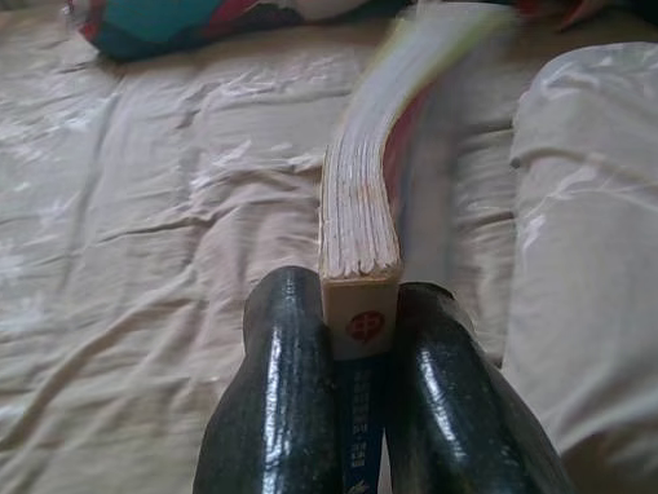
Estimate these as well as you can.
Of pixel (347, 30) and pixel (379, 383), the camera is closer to pixel (379, 383).
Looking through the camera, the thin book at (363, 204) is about 8 cm away.
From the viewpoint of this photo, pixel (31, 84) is 93 cm away.
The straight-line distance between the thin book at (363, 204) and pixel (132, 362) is 44 cm.
